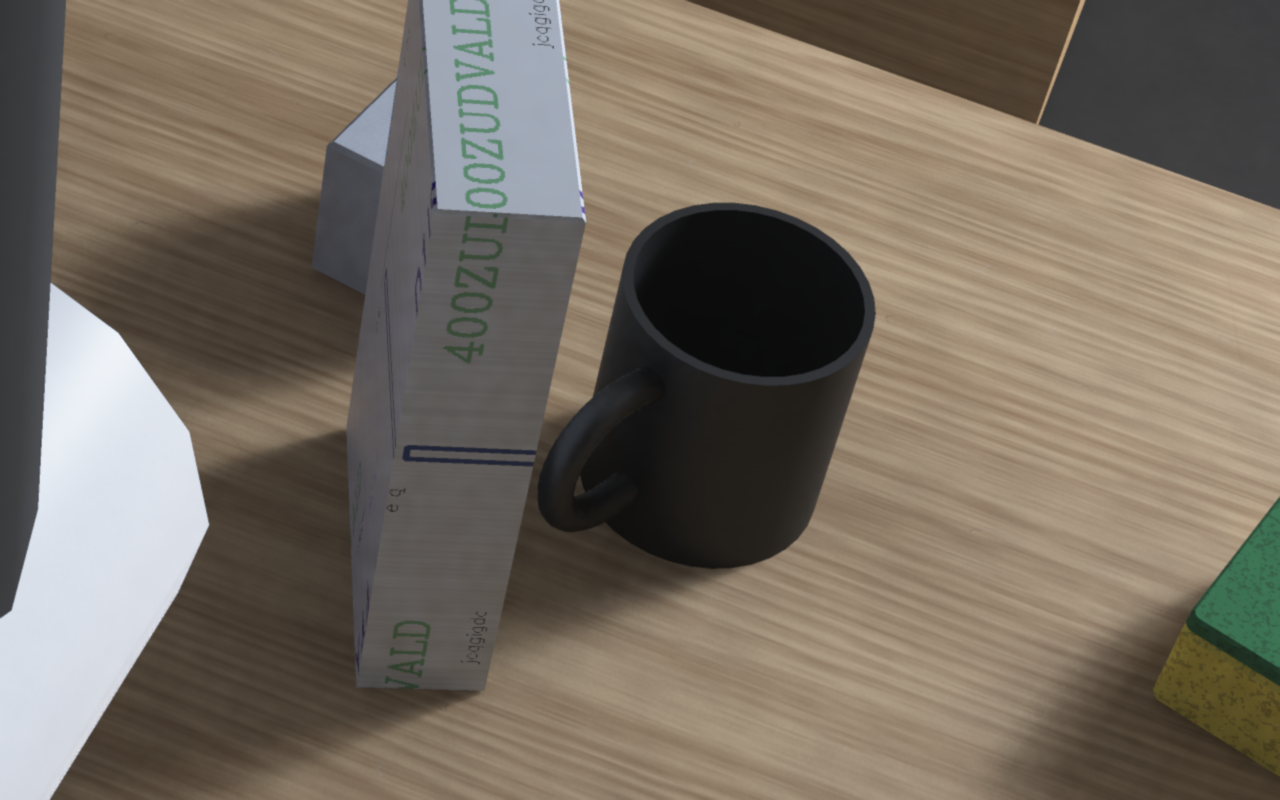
From the mug at (703, 425) to the box at (458, 333) it is 122 mm.
The direct distance between the spot at pixel (416, 101) and the spot at pixel (17, 573) works out to 226 mm.
The depth of the mug at (703, 425) is 769 mm.
The estimated depth of the box at (458, 333) from the camera is 665 mm.
